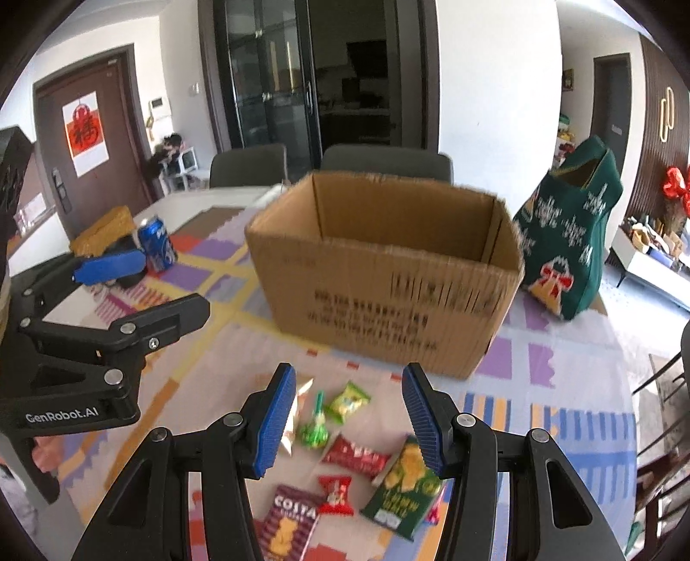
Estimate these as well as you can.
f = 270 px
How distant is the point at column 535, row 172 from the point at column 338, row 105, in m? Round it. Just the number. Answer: 2.95
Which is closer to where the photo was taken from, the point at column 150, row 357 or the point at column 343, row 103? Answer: point at column 150, row 357
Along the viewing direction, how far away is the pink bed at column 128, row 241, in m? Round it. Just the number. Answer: Not visible.
